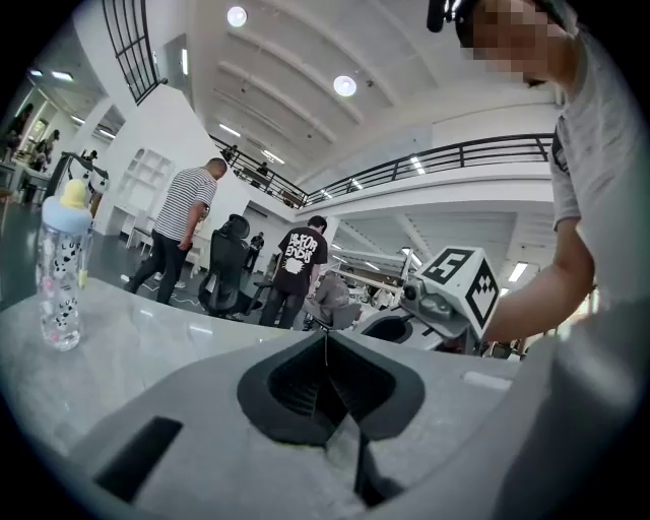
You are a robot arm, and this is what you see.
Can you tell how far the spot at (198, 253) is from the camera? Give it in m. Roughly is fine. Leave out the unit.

2.6

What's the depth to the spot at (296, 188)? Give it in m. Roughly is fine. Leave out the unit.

5.8

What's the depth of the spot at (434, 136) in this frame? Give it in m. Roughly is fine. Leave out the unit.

2.4

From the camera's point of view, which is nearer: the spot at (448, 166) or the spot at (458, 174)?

spot at (458, 174)

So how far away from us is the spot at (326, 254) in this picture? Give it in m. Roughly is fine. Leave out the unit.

1.6

